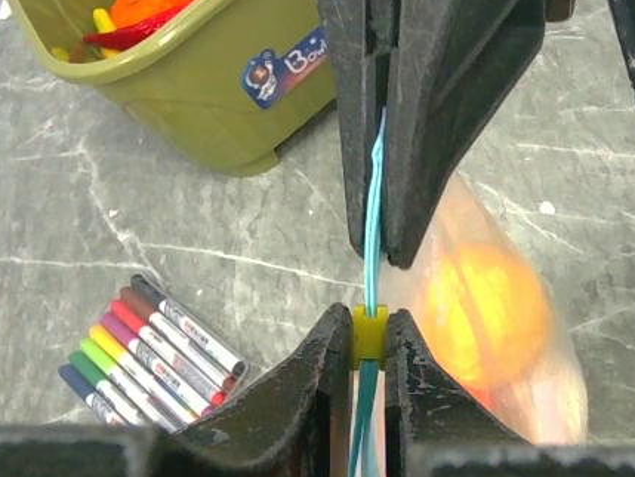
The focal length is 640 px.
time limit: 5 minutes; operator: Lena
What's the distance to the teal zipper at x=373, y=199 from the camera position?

14.3cm

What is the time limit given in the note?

5 minutes

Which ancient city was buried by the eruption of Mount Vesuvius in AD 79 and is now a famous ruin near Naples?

Pompeii

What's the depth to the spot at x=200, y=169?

57.9cm

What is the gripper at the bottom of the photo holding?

It is gripping a small yellow piece on a teal strip.

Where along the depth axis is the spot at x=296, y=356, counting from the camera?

11.5cm

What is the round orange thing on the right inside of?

The round orange thing is inside a clear plastic bag.

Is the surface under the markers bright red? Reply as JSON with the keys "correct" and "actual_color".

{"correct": false, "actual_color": "grey"}

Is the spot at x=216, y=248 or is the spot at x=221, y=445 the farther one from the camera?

the spot at x=216, y=248

